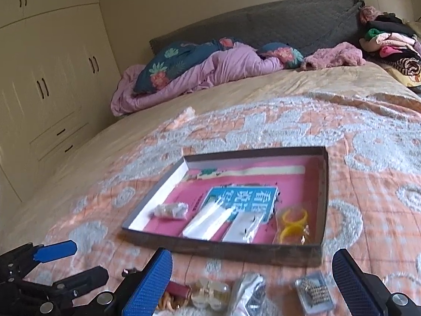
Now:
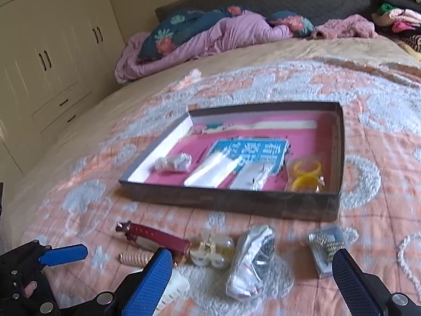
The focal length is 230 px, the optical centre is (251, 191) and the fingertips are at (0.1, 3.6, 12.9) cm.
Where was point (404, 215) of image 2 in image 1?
[383, 258]
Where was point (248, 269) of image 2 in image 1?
[242, 313]
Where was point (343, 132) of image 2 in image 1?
[328, 178]
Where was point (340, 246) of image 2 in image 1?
[323, 290]
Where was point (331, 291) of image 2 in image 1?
out of view
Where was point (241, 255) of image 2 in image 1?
[236, 300]
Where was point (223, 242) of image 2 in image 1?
[220, 288]
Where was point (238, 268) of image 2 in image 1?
[234, 312]
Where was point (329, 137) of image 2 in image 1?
[316, 182]
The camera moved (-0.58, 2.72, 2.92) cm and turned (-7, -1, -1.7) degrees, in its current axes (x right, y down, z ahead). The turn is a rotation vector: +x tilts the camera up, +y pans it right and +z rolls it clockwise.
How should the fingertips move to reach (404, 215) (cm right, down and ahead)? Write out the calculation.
Match in image 1: (383, 258)
Lens distortion: too large to triangulate
Estimated depth ≈ 20.2 cm
Right of the camera ≈ 15.9 cm
Down from the camera ≈ 2.6 cm
Offset = (right, down, depth) - fingertips = (15.9, 2.6, 20.2) - (0.1, 3.6, 12.9) = (15.8, -1.0, 7.3) cm
Between the fingers? no
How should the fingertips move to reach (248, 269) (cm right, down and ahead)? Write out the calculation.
Match in image 1: (242, 313)
Lens distortion: too large to triangulate
Estimated depth ≈ 18.8 cm
Right of the camera ≈ -0.3 cm
Down from the camera ≈ 6.7 cm
Offset = (right, down, depth) - fingertips = (-0.3, 6.7, 18.8) - (0.1, 3.6, 12.9) = (-0.4, 3.1, 5.9) cm
Between the fingers? no
